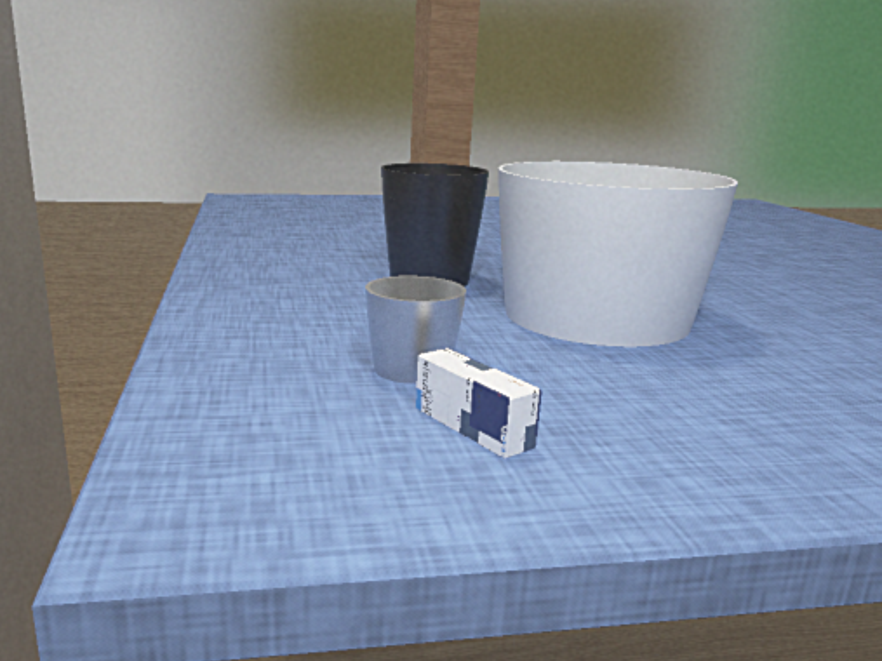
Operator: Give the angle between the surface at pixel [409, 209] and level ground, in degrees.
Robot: roughly 84 deg
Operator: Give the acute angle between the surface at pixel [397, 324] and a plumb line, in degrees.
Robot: roughly 7 deg
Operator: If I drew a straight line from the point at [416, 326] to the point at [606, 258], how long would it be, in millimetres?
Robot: roughly 134 mm
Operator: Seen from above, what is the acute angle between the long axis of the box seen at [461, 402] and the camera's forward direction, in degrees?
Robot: roughly 40 deg
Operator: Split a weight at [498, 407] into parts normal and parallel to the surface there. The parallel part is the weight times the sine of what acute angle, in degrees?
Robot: roughly 90 deg
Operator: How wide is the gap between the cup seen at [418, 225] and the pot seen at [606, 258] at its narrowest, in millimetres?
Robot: roughly 27 mm
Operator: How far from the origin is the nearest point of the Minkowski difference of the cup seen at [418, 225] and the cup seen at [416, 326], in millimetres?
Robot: roughly 136 mm
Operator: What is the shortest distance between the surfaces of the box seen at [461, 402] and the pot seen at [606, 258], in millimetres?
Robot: roughly 125 mm
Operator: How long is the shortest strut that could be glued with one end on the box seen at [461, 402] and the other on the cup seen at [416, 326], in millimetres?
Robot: roughly 21 mm
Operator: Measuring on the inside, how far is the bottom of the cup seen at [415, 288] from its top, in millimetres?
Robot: roughly 40 mm
